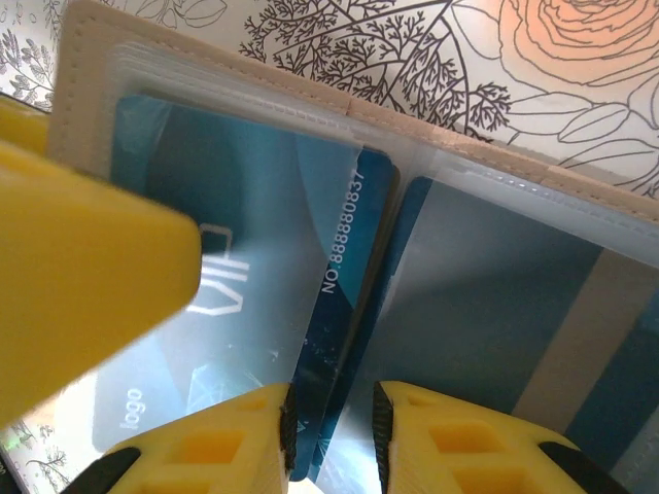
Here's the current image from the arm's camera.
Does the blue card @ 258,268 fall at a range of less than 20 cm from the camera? yes
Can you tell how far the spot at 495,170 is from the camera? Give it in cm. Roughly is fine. 8
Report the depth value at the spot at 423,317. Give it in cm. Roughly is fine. 8
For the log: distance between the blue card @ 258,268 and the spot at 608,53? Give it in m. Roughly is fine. 0.08
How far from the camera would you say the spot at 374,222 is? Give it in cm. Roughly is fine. 8
